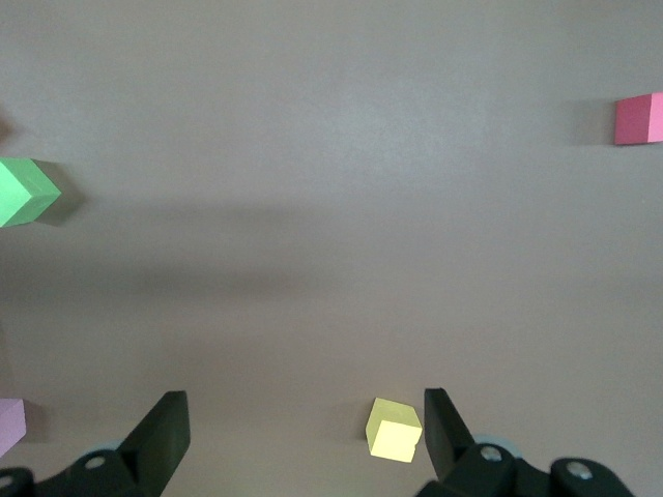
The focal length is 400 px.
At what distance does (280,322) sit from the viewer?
59.1 centimetres

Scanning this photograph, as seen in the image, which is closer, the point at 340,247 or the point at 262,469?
the point at 340,247

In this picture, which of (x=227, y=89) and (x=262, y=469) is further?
(x=262, y=469)

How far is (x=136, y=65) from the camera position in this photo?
51.4 centimetres

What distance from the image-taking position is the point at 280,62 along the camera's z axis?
52.0cm

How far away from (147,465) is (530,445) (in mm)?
705

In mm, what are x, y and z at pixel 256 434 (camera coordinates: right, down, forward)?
(-122, 290, 627)

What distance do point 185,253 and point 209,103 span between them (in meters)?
0.207

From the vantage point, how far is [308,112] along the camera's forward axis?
534 mm

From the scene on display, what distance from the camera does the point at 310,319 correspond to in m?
0.592

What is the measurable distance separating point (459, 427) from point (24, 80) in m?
0.648

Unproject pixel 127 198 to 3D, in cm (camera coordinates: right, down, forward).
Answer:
(-28.3, -7.1, 54.7)

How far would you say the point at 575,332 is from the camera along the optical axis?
2.012ft

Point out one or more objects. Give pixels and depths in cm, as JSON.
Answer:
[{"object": "yellow block", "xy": [393, 429], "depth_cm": 57.0}]

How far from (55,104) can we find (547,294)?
0.737 metres

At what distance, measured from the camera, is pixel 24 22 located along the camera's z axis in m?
0.499

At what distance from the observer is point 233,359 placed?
1.969 ft

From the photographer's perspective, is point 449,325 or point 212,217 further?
point 449,325
